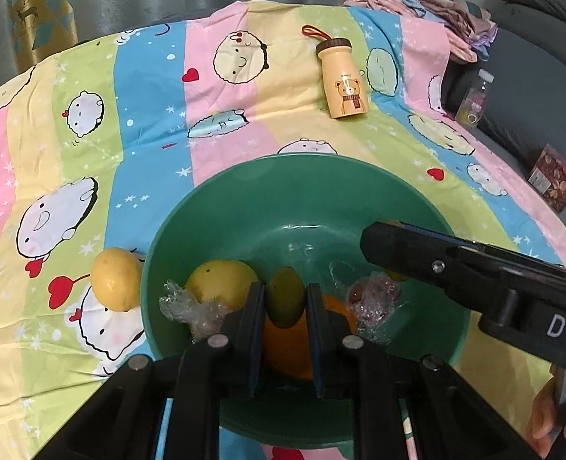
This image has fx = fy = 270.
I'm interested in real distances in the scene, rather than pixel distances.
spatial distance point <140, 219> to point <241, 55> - 30 centimetres
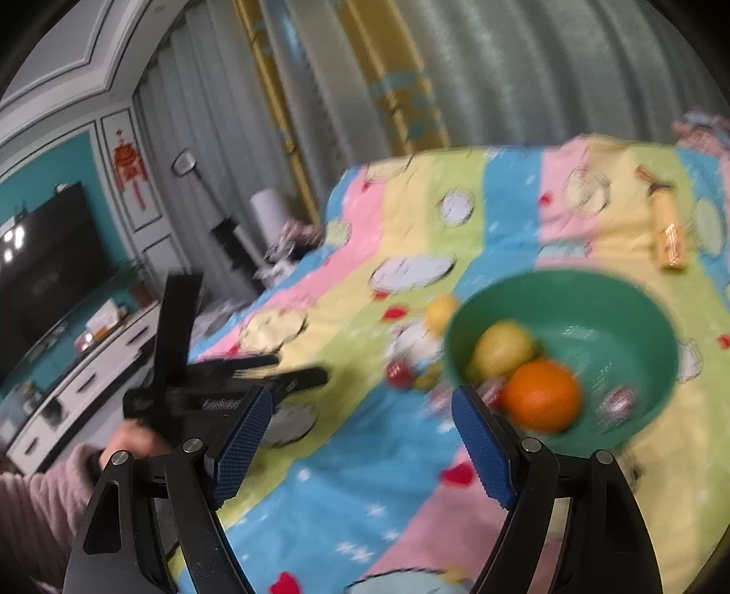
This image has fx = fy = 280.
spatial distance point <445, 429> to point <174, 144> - 236 centimetres
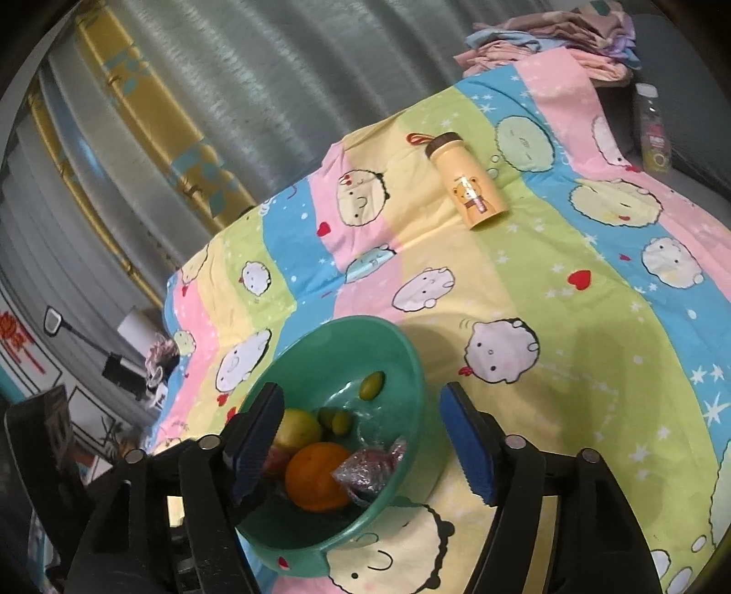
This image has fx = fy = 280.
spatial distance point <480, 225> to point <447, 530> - 38 centimetres
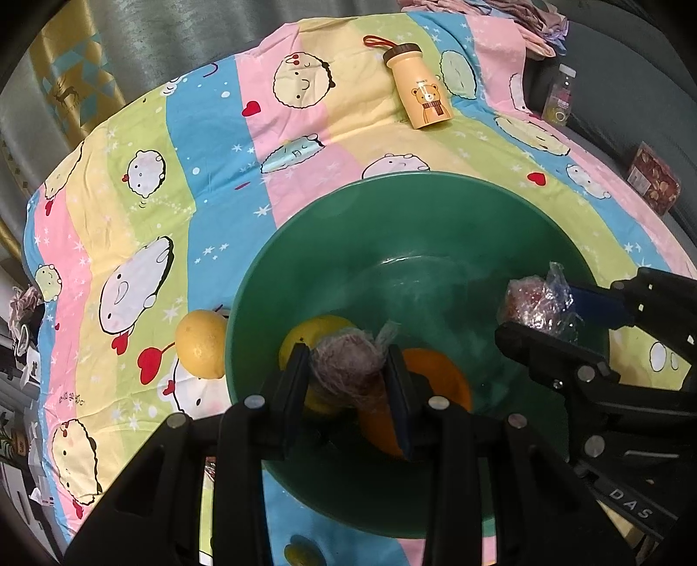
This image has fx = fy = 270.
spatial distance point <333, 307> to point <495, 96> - 57 centimetres
